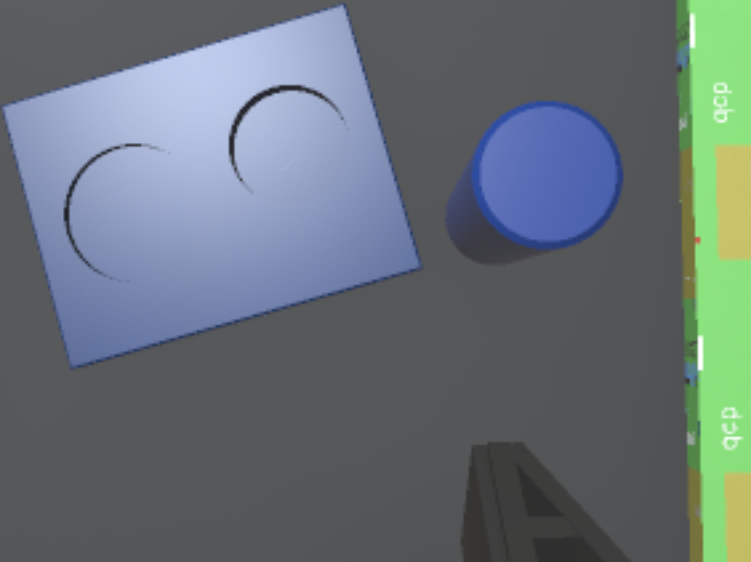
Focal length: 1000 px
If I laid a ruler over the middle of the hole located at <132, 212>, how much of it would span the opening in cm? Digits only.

3

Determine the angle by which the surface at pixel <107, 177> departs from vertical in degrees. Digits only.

89

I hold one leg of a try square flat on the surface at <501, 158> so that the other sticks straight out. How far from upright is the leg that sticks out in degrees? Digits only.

0

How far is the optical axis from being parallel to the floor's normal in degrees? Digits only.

1

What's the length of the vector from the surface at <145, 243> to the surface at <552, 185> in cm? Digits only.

11

